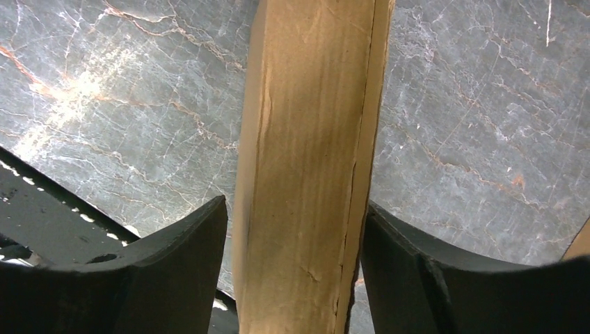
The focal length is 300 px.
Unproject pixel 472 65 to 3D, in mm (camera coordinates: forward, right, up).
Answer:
(269, 161, 93)

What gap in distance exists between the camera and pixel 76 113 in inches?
7.63

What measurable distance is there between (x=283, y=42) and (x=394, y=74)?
153mm

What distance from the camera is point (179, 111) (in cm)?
21.1

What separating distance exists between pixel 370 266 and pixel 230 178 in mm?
139

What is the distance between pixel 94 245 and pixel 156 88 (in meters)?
0.120

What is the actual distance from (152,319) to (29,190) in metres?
0.188

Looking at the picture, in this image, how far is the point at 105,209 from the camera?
0.210 metres

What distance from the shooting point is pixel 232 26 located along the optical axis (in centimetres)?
20.9

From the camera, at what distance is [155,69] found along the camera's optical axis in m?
0.201

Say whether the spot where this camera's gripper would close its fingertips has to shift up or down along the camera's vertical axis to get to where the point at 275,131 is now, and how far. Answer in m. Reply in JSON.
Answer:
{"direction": "up", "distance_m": 0.032}

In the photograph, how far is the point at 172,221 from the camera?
0.224 m

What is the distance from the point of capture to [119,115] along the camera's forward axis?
0.201 metres

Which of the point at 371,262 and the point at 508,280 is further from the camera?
the point at 371,262

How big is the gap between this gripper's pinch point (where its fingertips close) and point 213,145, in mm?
98

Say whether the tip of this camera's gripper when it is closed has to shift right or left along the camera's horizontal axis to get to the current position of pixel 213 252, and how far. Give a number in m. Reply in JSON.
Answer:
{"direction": "left", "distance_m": 0.031}

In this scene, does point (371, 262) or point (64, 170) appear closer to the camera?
point (371, 262)

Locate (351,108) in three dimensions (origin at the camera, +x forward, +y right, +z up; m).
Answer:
(0.126, 0.024, 0.025)

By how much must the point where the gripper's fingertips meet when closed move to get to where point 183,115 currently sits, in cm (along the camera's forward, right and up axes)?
(6.2, -7.6, 5.4)

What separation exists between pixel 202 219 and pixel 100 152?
0.137 meters

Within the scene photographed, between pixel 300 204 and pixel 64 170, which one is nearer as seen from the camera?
pixel 300 204

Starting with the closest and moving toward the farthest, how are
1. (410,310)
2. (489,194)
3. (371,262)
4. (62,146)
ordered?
(410,310), (371,262), (62,146), (489,194)

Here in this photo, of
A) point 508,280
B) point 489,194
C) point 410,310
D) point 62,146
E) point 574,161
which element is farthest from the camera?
point 574,161

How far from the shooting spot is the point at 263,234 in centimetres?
12.5

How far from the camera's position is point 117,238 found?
21.6cm

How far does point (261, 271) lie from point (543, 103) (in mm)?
336

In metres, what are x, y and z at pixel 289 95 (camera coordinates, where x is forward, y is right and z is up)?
(0.128, -0.002, 0.031)
